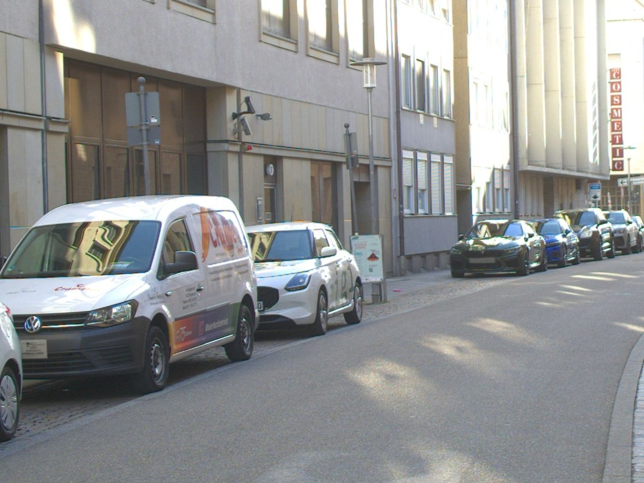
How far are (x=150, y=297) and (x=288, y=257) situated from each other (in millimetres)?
7261

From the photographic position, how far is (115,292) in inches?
597

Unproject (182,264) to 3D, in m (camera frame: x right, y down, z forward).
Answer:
(-1.32, 0.21, 16.08)

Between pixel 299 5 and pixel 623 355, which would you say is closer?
pixel 623 355

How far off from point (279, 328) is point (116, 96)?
596cm

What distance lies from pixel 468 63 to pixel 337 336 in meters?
27.6

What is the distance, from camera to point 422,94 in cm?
4374

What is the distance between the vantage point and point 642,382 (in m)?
15.1

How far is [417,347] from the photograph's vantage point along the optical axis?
19.1 m

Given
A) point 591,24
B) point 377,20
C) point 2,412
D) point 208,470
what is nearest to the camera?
point 208,470

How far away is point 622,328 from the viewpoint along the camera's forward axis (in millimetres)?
21322

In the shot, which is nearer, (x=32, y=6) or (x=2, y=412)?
(x=2, y=412)

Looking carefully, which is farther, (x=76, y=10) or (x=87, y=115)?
(x=87, y=115)

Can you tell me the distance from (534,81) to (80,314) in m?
44.5

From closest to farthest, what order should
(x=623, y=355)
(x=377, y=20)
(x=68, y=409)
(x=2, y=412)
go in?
(x=2, y=412), (x=68, y=409), (x=623, y=355), (x=377, y=20)

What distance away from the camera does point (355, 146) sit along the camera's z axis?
3727cm

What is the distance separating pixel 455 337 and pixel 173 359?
5.58 metres

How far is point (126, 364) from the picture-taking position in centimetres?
1489

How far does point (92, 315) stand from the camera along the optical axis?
1482cm

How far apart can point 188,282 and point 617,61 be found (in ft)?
210

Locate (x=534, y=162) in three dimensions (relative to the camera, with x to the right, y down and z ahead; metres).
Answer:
(7.28, -2.69, 57.91)

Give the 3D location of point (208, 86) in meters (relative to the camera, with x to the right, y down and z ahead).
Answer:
(-2.00, -2.72, 29.97)

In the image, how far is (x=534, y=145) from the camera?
5794 cm
